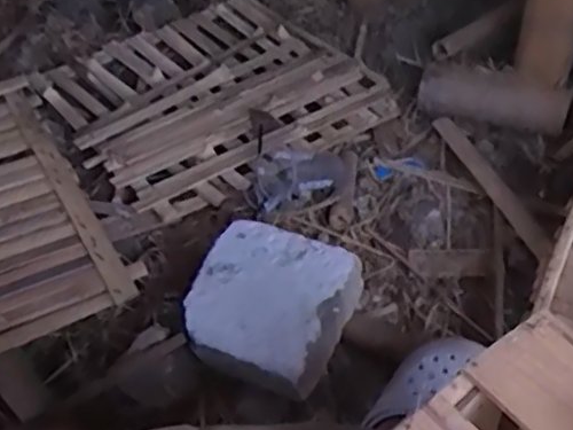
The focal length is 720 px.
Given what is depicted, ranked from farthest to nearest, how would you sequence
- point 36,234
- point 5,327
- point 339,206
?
point 339,206, point 36,234, point 5,327

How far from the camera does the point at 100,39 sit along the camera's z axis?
4.841 ft

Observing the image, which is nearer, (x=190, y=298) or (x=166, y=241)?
(x=190, y=298)

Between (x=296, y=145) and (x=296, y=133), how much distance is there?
34 millimetres

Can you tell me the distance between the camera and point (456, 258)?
110.0cm

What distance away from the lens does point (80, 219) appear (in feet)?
3.326

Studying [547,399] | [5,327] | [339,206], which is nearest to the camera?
[547,399]

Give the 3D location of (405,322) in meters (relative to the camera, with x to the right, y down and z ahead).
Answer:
(0.175, 0.158, 1.036)

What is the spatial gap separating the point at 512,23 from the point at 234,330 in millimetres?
799

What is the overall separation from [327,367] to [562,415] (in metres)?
0.427

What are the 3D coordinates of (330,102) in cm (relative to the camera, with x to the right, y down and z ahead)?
(8.3, -20.3, 132.1)

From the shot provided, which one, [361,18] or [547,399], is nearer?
[547,399]

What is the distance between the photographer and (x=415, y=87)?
1321mm

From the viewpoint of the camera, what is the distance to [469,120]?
1.286 meters

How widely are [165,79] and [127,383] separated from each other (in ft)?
2.144

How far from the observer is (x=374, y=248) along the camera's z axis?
1117 mm

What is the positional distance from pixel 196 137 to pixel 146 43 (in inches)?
13.19

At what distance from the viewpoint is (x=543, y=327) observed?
61.2 centimetres

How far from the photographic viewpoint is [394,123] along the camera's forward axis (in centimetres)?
129.6

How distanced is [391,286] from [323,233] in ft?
0.479

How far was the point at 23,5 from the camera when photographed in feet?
4.994

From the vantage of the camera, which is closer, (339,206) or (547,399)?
(547,399)

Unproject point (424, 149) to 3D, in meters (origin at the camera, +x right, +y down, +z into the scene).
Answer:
(0.247, -0.115, 1.275)
